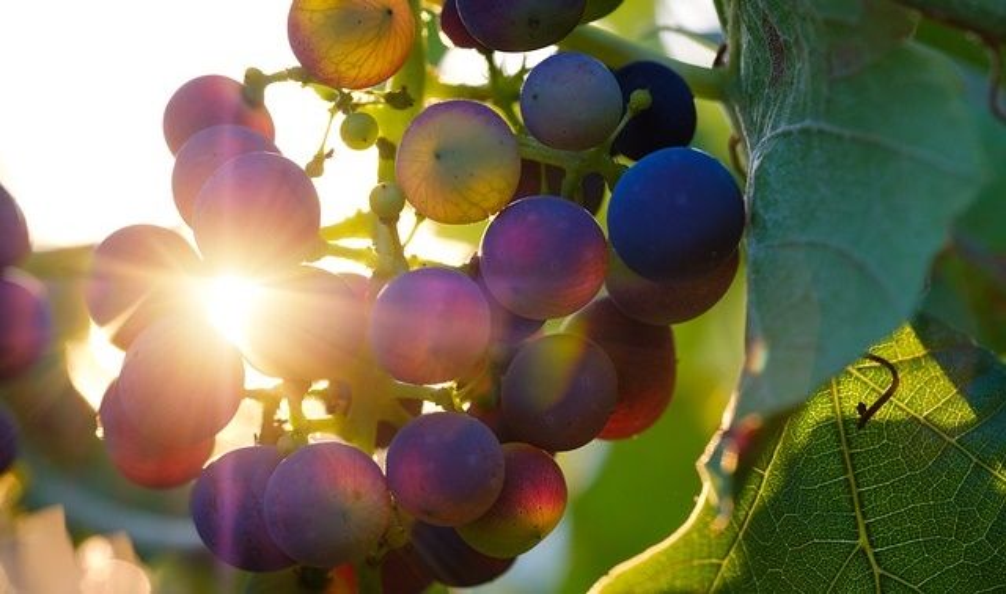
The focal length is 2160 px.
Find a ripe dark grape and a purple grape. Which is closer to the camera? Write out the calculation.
Ripe dark grape: pixel (631, 365), depth ~ 24.6 cm
Purple grape: pixel (675, 214), depth ~ 22.0 cm
Depths: 22.0 < 24.6
Closer to the camera: purple grape
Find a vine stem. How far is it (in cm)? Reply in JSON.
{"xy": [637, 52], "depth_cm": 26.1}
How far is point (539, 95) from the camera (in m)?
0.232
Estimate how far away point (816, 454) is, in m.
0.254
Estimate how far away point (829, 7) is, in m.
0.203
